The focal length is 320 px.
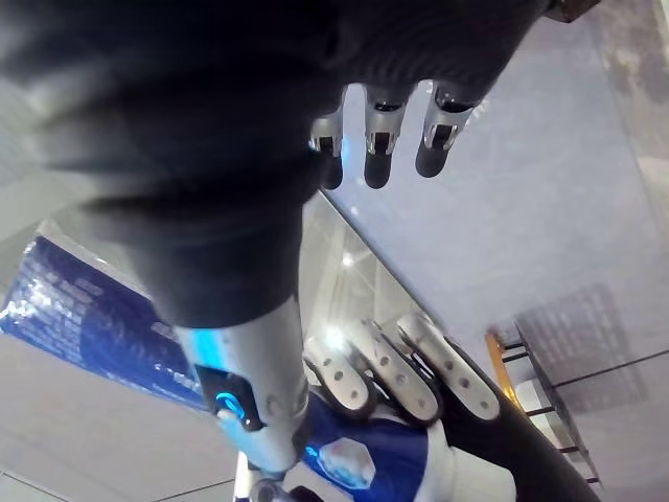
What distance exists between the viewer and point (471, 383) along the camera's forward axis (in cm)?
12.3

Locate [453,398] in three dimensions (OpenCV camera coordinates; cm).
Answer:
(4.8, 5.1, 11.9)

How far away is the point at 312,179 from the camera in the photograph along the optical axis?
0.219ft

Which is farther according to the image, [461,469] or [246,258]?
[461,469]

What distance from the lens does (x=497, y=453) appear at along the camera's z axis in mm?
110

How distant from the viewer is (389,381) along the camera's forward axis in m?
0.119

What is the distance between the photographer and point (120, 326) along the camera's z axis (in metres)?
0.114

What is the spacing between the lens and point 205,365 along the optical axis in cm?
7.0

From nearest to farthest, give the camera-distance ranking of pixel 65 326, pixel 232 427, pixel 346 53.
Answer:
pixel 346 53
pixel 232 427
pixel 65 326

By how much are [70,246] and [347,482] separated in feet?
0.406

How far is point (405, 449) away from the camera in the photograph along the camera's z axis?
0.349 feet

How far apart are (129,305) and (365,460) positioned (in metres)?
0.098

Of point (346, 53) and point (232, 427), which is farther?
point (232, 427)

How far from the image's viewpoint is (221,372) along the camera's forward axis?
0.072m

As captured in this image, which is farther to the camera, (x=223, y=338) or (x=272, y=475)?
(x=272, y=475)

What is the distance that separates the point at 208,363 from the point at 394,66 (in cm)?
7.3

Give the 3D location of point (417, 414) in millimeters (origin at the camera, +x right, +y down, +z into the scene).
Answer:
(32, 53, 110)

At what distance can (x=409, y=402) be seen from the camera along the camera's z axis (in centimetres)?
11.2

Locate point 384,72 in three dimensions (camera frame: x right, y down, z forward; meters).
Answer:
(0.012, -0.038, 0.063)

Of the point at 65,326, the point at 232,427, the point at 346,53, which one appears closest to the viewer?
the point at 346,53

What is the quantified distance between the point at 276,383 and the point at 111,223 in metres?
0.052

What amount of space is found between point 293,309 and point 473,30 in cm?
6.9
